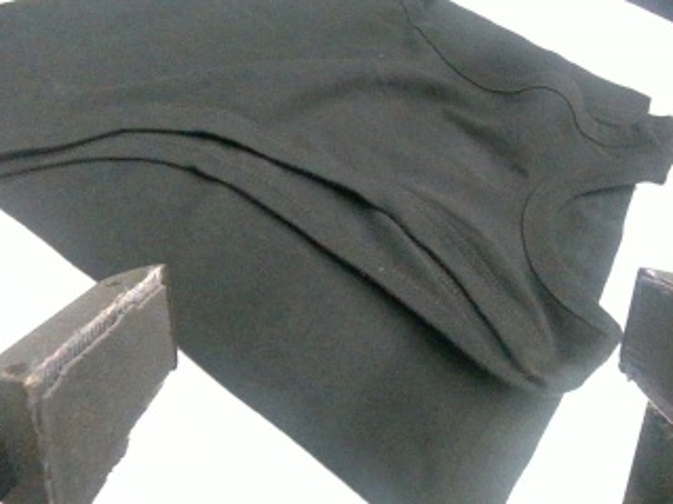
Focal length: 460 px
The point at x=176, y=98 lies at roughly 244mm from the camera.
From where the picture was taken, the shirt @ x=332, y=239 is about 202mm away.
The front-to-back separation from the point at x=68, y=157 back to the point at x=522, y=36 is 168mm.
Between the point at x=176, y=98 and the shirt @ x=332, y=239, the distance is 119mm.
Measured from the camera, the point at x=239, y=146 sits behind the point at x=123, y=317 by 160mm.
The estimated depth of the point at x=532, y=64 from the camera is 344mm.
The point at x=55, y=100 appears at a camera distance of 228mm.
Between the point at x=532, y=64 and the point at x=239, y=146, the distance is 247mm.
